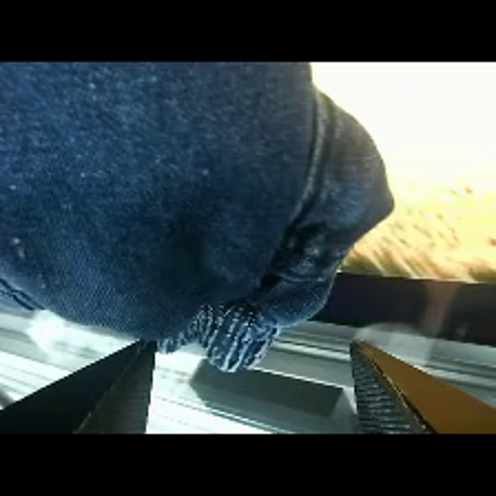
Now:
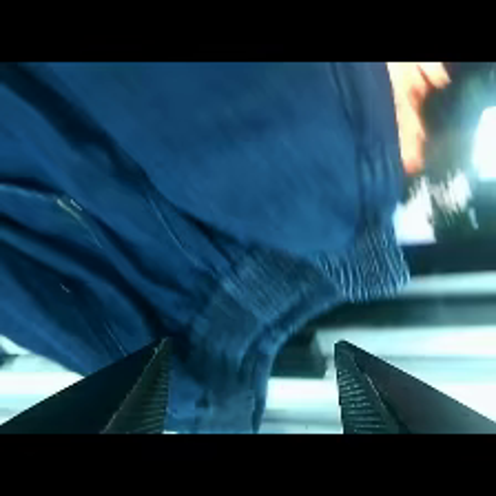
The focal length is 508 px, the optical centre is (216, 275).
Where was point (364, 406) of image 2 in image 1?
on the gripper
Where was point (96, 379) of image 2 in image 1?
on the gripper
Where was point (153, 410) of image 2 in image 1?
on the gripper
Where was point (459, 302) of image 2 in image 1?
out of view
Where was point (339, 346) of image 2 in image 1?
on the gripper
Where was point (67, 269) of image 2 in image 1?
out of view
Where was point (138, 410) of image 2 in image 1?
on the gripper
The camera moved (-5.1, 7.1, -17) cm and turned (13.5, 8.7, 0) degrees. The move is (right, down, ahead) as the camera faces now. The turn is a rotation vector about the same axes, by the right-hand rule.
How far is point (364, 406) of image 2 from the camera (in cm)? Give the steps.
In image 1: it moves with the camera, so can't triangulate
Estimated depth ≈ 13.7 cm
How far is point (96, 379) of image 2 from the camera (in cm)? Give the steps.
In image 1: it moves with the camera, so can't triangulate
Estimated depth ≈ 12.6 cm
